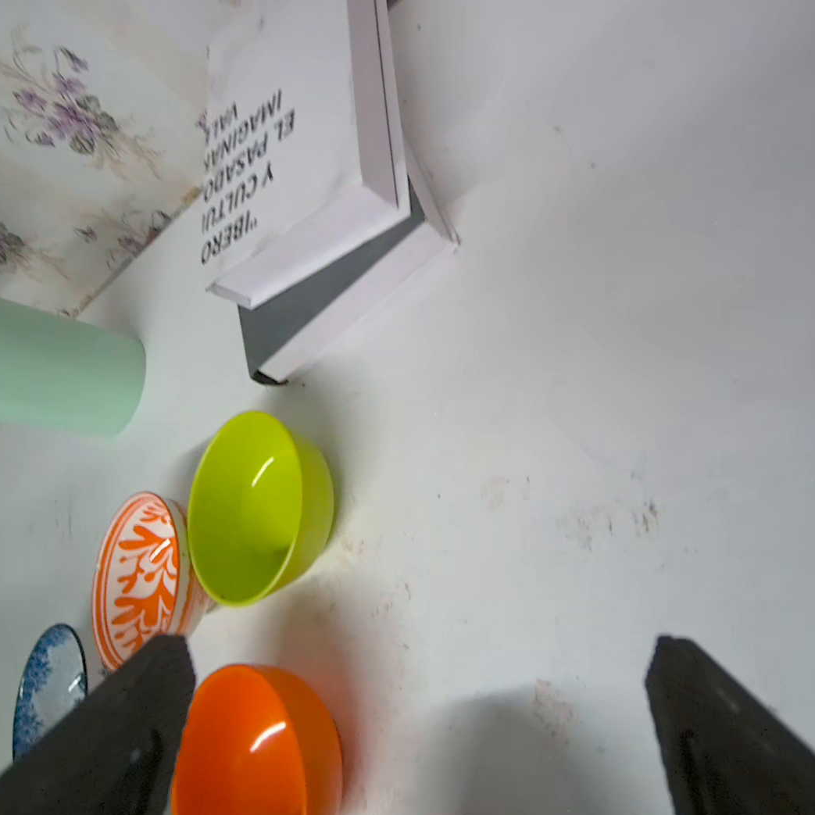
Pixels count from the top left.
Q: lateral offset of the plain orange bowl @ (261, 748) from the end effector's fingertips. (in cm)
9.0 cm to the left
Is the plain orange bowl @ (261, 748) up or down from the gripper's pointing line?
down
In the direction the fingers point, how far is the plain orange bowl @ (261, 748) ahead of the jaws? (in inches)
4.9 in
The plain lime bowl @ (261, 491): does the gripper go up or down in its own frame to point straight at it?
down
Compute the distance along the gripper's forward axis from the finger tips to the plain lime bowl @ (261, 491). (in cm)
23.5 cm
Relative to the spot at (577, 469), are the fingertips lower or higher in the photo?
lower
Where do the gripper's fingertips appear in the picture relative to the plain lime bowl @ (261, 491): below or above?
below
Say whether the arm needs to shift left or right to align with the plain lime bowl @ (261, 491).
left
